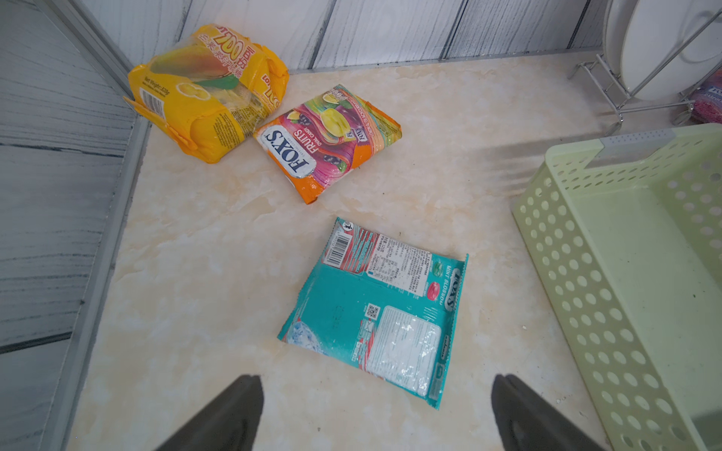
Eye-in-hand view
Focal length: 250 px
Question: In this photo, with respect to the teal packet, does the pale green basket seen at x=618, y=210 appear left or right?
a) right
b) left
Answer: a)

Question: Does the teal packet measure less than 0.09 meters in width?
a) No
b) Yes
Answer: a)

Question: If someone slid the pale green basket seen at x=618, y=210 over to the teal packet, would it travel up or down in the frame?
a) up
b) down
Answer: b)

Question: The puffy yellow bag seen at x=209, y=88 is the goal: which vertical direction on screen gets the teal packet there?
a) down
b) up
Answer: b)

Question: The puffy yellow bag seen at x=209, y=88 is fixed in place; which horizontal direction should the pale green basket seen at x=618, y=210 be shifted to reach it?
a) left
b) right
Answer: a)

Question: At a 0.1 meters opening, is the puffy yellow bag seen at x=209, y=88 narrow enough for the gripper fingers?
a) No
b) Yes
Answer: a)

